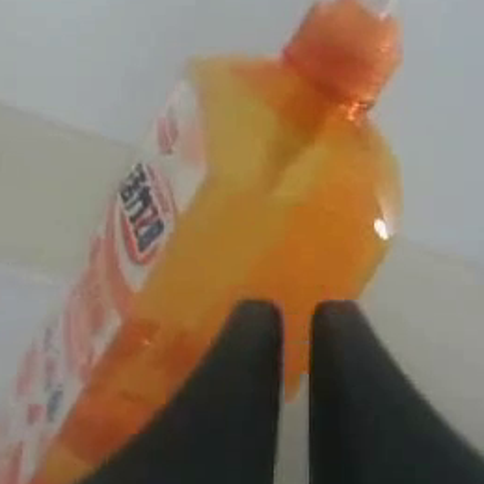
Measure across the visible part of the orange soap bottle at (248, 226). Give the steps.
Physical size ≈ 9.7 cm
Edges: (135, 163), (363, 290)
Size in the image = √((363 - 135)² + (290 - 163)²) = 261 px
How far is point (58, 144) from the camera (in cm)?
66.7
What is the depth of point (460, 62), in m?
0.725
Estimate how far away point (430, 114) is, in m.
0.746
